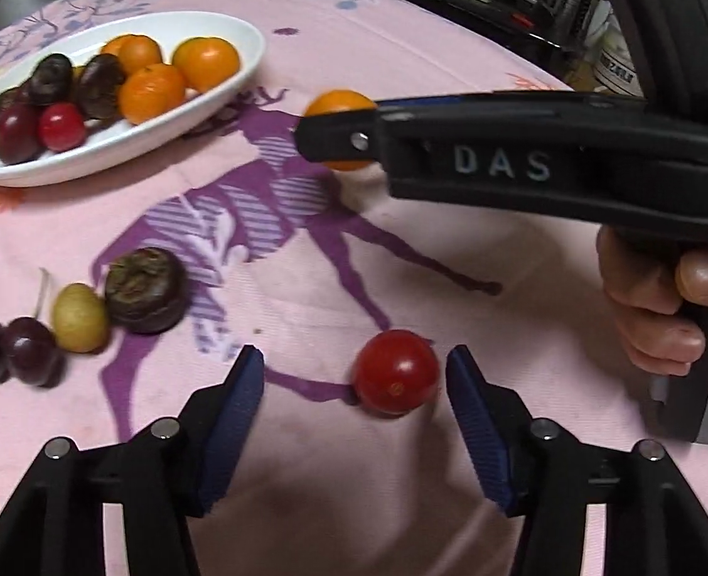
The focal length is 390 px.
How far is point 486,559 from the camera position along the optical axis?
10.6 centimetres

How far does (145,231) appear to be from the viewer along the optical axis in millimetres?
164

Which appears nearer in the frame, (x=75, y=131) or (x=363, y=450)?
(x=363, y=450)

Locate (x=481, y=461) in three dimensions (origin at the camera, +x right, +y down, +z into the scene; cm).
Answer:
(3.2, 4.5, 8.7)

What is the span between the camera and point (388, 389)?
12.0 centimetres

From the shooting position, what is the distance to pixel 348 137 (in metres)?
0.121

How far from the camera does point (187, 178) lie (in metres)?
0.186

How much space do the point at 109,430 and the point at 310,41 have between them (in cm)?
34.7

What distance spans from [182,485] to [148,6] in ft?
1.849

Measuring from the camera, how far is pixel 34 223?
154 millimetres

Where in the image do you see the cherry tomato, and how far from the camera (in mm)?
(396, 372), 119 mm

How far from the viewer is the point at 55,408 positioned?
0.372 feet

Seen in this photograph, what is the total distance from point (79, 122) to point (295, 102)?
147 mm

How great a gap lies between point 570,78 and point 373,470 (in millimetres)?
1323

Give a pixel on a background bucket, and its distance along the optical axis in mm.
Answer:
(617, 58), 861 mm

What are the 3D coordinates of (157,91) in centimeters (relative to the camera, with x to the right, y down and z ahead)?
(-11.5, -11.2, 18.3)

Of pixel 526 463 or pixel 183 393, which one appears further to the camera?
pixel 183 393

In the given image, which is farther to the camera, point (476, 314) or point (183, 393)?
point (476, 314)

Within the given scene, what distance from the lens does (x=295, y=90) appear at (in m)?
0.251
